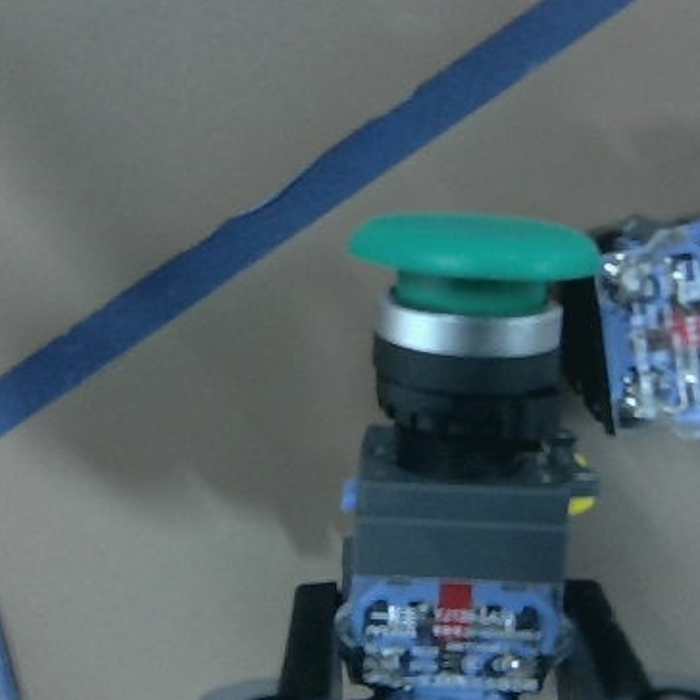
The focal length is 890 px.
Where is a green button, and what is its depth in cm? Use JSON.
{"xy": [462, 264], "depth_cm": 12.8}
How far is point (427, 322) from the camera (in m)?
0.13
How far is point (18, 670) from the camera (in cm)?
18.8
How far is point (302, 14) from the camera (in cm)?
16.8
